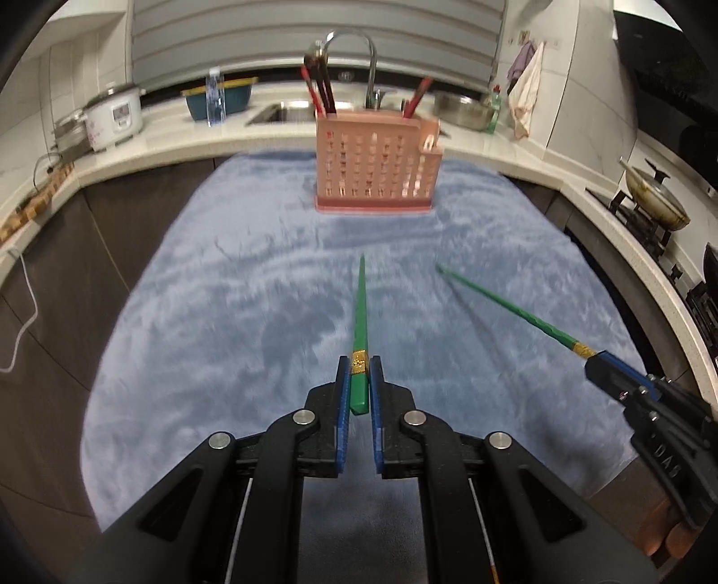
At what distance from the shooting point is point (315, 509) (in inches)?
5.71

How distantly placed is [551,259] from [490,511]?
16.85 inches

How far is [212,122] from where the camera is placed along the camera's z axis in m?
0.62

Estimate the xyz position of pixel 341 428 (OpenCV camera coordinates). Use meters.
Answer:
(-0.005, 0.040, 0.074)

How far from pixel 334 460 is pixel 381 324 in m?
0.20

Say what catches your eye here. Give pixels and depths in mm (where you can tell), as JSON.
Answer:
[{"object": "pink perforated utensil basket", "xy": [374, 168], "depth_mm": 356}, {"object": "faucet", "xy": [372, 73], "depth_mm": 771}, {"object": "water bottle", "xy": [215, 96]}, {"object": "rice cooker", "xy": [114, 117]}, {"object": "blue cloth", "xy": [224, 324], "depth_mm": 237}, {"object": "green chopstick", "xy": [360, 309]}]

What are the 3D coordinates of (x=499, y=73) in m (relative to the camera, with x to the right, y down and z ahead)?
(0.634, -0.989, 0.833)

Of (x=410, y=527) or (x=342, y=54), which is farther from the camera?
(x=342, y=54)

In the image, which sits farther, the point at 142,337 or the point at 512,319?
the point at 512,319

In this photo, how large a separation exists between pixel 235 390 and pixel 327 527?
0.421 ft

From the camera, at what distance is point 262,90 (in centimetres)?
85.5

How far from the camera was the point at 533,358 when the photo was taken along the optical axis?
242 millimetres

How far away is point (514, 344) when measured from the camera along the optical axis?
0.25 metres

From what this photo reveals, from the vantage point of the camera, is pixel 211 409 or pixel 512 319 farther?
pixel 512 319

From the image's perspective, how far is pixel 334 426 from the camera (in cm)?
7.4

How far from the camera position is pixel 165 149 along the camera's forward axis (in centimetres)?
48.9

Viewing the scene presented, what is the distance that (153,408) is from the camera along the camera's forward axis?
17.0 cm

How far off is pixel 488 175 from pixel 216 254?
24.23 inches
